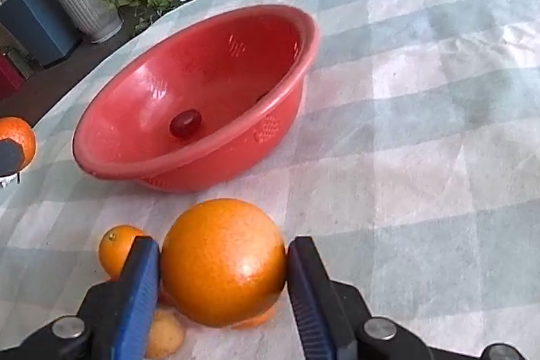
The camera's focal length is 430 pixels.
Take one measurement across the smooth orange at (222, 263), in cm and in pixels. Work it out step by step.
Physical size: about 3.7 cm
Edge pixels: (222, 198), (222, 326)
Size in the image = 326 - 198 = 128 px
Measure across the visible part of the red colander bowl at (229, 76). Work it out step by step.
Physical size: about 16.9 cm
Edge pixels: (85, 171), (318, 42)
Size in the image = sqrt((318 - 85)^2 + (171 - 42)^2) = 266 px
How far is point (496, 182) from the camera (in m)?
0.188
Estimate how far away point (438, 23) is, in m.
0.310
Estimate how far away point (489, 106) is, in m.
0.225
